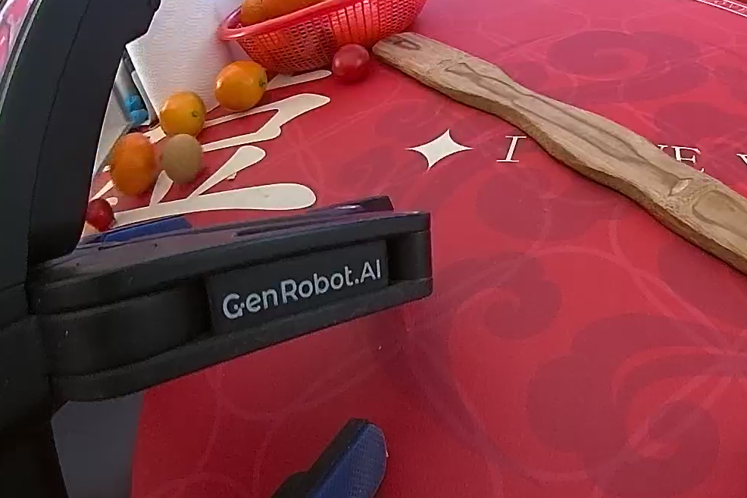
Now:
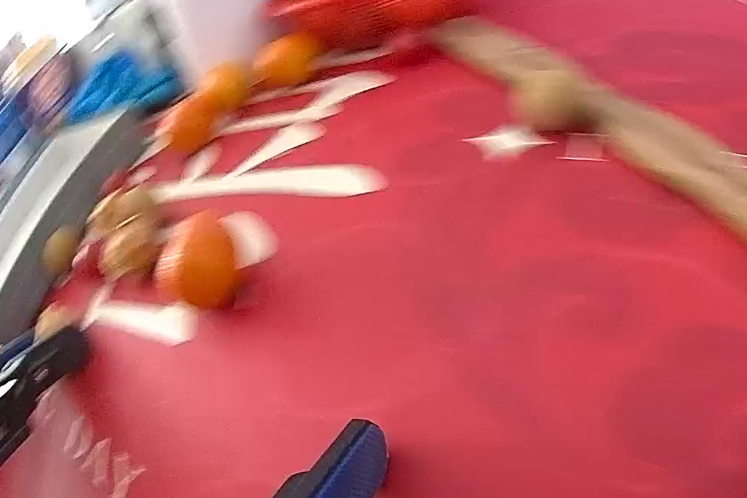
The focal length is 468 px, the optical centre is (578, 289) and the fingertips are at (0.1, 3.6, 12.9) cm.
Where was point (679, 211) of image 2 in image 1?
[608, 205]
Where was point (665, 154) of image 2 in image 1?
[595, 150]
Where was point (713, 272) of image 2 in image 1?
[635, 261]
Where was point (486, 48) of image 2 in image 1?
[427, 60]
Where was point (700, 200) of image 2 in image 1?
[630, 192]
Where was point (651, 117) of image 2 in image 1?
[581, 116]
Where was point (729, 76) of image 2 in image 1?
[667, 71]
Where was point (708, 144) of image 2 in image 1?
[637, 138]
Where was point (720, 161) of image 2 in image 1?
[648, 153]
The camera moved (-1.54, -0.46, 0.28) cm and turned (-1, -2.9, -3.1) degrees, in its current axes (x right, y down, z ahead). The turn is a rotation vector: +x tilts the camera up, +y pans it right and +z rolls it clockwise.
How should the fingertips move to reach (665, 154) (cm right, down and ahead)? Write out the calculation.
In image 1: (595, 150)
Lens distortion: too large to triangulate
Depth by eye ≈ 17.0 cm
Right of the camera ≈ 3.3 cm
Down from the camera ≈ -5.1 cm
From the fingertips = (right, down, depth) − fingertips = (3.3, -5.1, 17.0) − (0.1, 3.6, 12.9) = (3.2, -8.7, 4.1) cm
Would closing now pinch that exact spot? no
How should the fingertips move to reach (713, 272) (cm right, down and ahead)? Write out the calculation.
In image 1: (635, 261)
Lens distortion: small
Corrected for the turn = (635, 261) rotated by (1, 2.9, 3.1) degrees = (661, 256)
Parallax in x = 661 − 713 = -52 px
Pixels from centre = 661 − 578 = 83 px
Depth = (focal length × move right − pixels from centre × move ahead) / parallax = (468 × (-1.54) − 83 × 0.28) / (-52) = (-720.72 − 23.24) / (-52) = -743.96 / (-52) = 14.3 cm
Right of the camera ≈ 4.3 cm
Down from the camera ≈ -0.5 cm
From the fingertips = (right, down, depth) − fingertips = (4.3, -0.5, 14.3) − (0.1, 3.6, 12.9) = (4.2, -4.1, 1.4) cm
Would closing now pinch that exact spot? no
